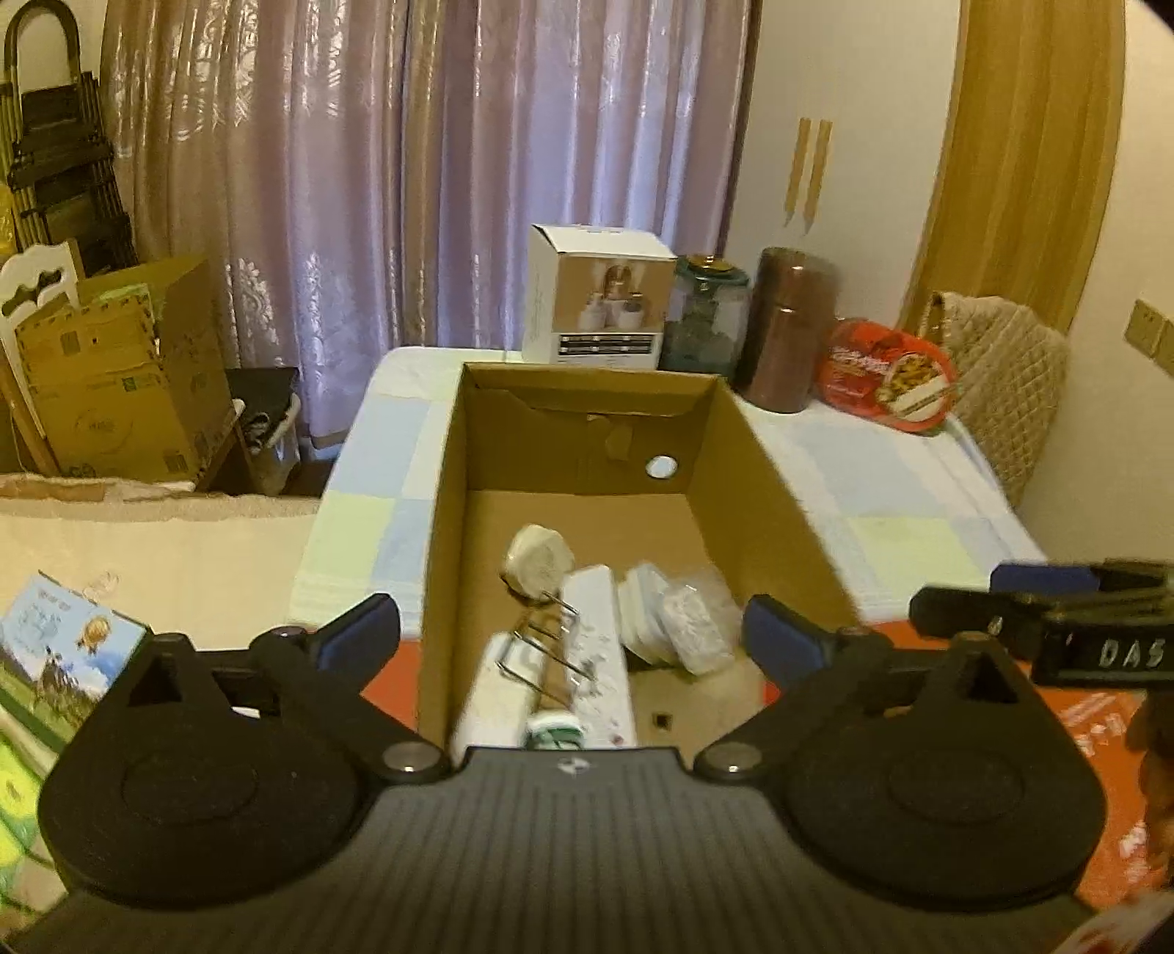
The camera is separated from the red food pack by 65.6 centimeters.
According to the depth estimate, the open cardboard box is 36.3 centimeters from the camera.
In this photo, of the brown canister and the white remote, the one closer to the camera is the white remote.
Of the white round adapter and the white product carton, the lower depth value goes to the white round adapter.
